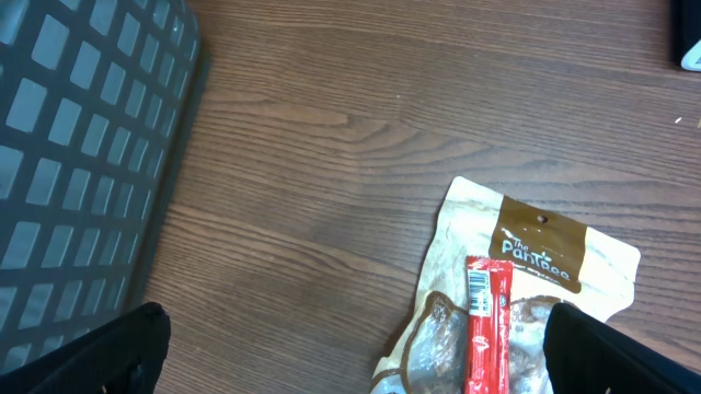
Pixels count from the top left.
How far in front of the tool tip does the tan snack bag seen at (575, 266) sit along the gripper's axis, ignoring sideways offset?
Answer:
Approximately 15.0 centimetres.
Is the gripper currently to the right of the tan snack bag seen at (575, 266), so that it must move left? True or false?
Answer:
False.
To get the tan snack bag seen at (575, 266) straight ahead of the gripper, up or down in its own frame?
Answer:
Down.
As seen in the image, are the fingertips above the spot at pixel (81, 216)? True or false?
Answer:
False.
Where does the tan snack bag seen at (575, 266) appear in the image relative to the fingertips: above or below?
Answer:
Above.
